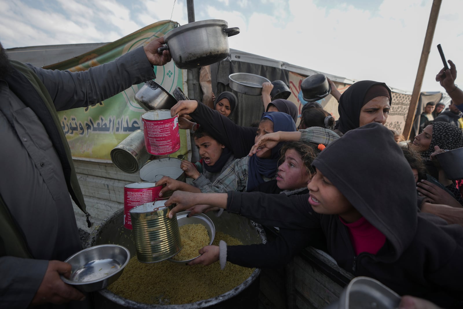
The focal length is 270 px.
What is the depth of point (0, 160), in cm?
72.5
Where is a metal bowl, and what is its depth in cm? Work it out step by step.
Position in the image: (97, 267)
Endpoints: (64, 281), (129, 252)
Span in pixels = √((129 - 64)² + (281 - 252)²) = 71 px
Actual span ≈ 21.5 cm
Depth = focal length · actual span / span in pixels = 270 · 21.5 / 71 = 81.8 cm
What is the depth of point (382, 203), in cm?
61.0
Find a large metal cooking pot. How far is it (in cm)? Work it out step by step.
Position in the image: (199, 42)
Endpoints: (158, 51), (239, 32)
Span in pixels = √((239 - 158)² + (51 - 32)²) = 83 px
Actual span ≈ 32.4 cm
Depth = focal length · actual span / span in pixels = 270 · 32.4 / 83 = 105.4 cm
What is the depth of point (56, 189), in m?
0.830
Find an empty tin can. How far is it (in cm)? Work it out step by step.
Position in the image: (155, 232)
Endpoints: (148, 203), (162, 260)
Span in pixels = √((162 - 148)² + (260 - 203)²) = 59 px
Actual span ≈ 17.8 cm
Depth = focal length · actual span / span in pixels = 270 · 17.8 / 59 = 81.5 cm
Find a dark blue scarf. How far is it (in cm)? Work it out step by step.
Position in the image: (272, 162)
Endpoints: (250, 190), (286, 113)
Span in pixels = √((286 - 250)² + (190 - 113)²) = 85 px
Actual span ≈ 39.3 cm
Depth = focal length · actual span / span in pixels = 270 · 39.3 / 85 = 124.8 cm
